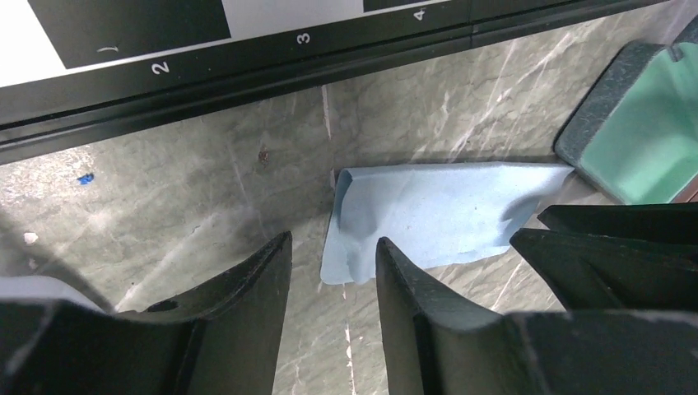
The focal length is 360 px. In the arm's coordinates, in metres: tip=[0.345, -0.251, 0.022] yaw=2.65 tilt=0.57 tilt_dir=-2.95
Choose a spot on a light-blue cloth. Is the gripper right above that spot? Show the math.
Light-blue cloth: pixel (449, 210)
Going straight down, the gripper lands at: (323, 227)
Error right in the image ≈ 0.068 m
Error up in the image ≈ -0.007 m (measured in the arm's xy plane; from this camera angle, the point appears above the landing spot)
Image right, in the arm's axes = (cos(yaw), sin(yaw)) = (cos(2.65), sin(2.65)) = (-0.882, 0.472)
Image up, in the arm's axes = (-sin(yaw), cos(yaw)) = (-0.472, -0.882)
Move = error right * image right + error up * image up = 0.068 * (-0.882, 0.472) + (-0.007) * (-0.472, -0.882) = (-0.057, 0.038) m
Target = tip + move = (0.345, -0.251) + (-0.057, 0.038) = (0.288, -0.213) m
Distance to move = sqrt((-0.057)^2 + 0.038^2) = 0.069 m
Lined up (within 0.02 m)? 0.069 >= 0.02, so no
